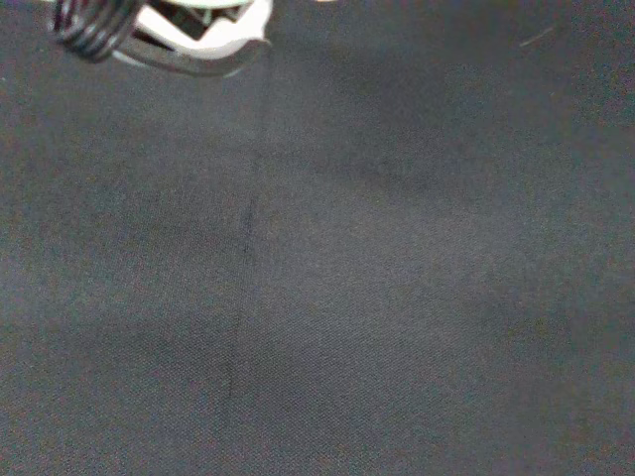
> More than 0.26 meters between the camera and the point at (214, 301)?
Nope.
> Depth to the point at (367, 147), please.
Approximately 0.249 meters.
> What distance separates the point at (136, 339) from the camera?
Approximately 0.190 meters.
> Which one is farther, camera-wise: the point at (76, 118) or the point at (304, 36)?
The point at (304, 36).
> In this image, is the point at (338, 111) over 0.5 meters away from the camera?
Nope.
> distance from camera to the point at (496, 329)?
Approximately 0.218 meters.
